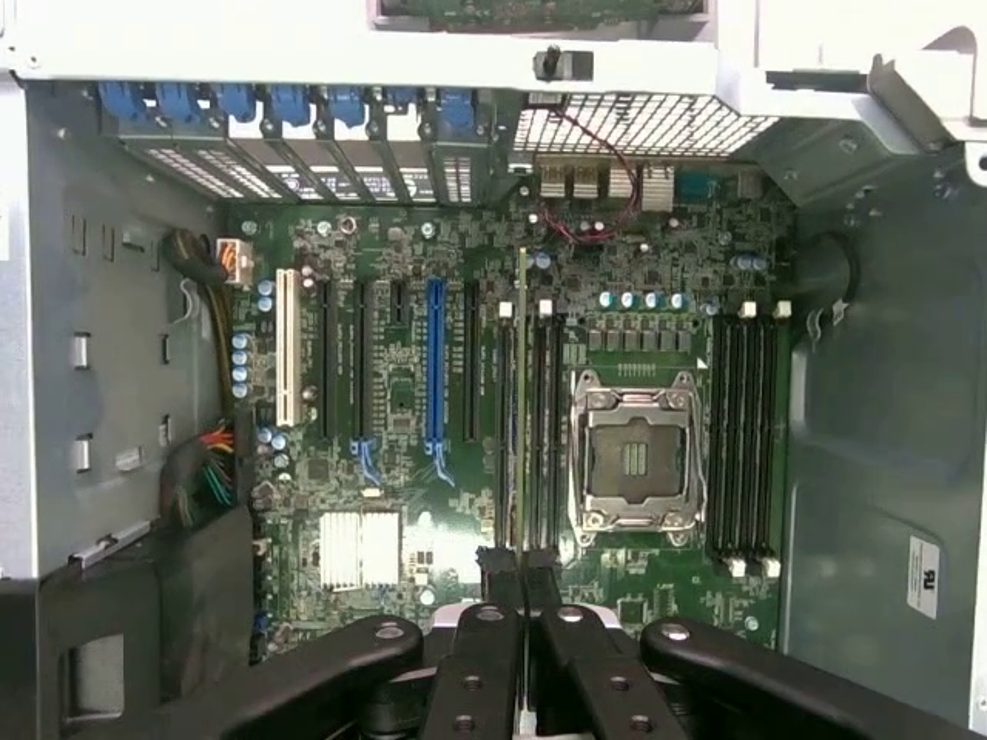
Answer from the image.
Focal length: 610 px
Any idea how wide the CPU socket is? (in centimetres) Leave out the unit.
7.5
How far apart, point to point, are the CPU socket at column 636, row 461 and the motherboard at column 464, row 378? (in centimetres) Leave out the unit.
11.0
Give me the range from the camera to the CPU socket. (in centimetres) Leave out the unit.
35.1
